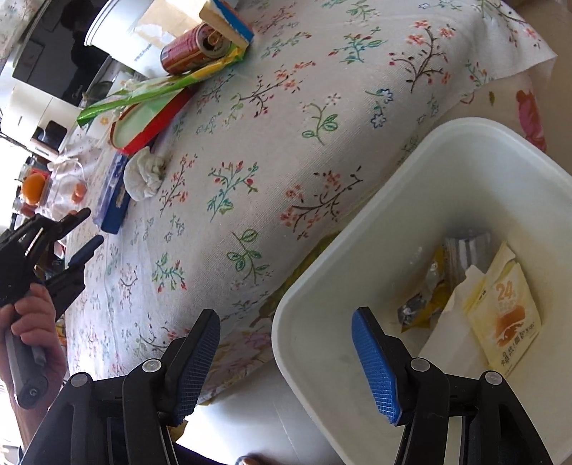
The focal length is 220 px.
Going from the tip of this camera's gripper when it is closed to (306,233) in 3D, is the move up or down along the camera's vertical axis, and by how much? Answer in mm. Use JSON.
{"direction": "up", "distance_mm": 39}

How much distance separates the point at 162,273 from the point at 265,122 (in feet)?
0.457

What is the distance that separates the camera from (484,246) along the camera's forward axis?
0.213m

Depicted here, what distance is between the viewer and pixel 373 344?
0.268ft

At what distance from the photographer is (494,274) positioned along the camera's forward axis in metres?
0.192

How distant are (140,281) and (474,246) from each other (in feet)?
1.130

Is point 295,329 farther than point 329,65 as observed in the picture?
Yes

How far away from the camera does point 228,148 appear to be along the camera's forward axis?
0.568 feet

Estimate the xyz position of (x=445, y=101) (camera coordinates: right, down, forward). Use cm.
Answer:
(9.4, -8.0, 11.0)

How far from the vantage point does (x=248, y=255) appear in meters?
0.146

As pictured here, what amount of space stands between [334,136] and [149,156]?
7.21 inches

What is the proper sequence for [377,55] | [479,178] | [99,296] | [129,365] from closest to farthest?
1. [377,55]
2. [479,178]
3. [129,365]
4. [99,296]

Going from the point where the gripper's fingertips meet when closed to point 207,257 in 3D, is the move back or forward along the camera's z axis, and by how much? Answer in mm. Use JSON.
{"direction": "forward", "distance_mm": 31}

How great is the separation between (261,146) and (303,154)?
35mm

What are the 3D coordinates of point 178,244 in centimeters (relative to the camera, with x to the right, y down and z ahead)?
(-8.2, 0.6, 17.9)

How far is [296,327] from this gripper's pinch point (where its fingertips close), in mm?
51

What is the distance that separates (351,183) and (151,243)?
17.7 cm

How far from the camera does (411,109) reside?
111mm

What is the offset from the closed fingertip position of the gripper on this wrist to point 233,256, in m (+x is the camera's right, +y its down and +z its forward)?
(-0.033, -0.025, 0.021)

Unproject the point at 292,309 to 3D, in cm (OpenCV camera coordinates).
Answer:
(0.5, 5.0, 16.6)

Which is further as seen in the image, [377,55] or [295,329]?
[295,329]

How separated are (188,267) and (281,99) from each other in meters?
0.135

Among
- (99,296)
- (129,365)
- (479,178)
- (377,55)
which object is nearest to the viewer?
(377,55)

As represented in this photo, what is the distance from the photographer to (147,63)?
0.287 metres

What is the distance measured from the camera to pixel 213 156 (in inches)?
7.13

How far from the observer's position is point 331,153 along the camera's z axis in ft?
0.419

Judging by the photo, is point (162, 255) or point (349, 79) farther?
point (162, 255)
